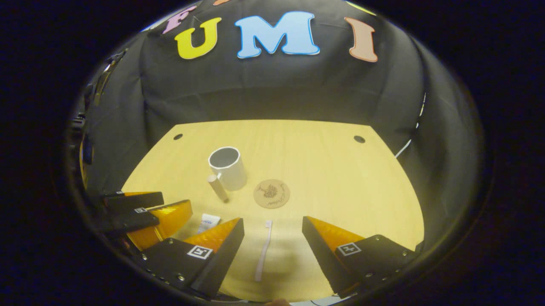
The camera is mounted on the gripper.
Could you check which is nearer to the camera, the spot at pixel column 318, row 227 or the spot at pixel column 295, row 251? the spot at pixel column 318, row 227
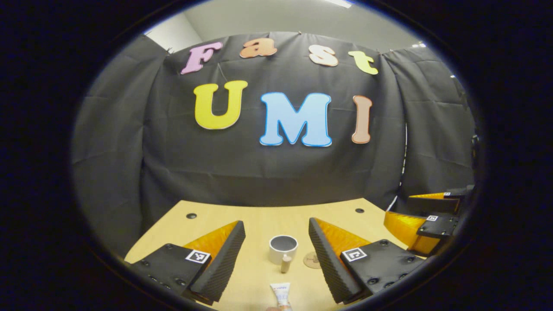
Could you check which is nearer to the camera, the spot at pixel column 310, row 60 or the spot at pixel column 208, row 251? the spot at pixel column 208, row 251
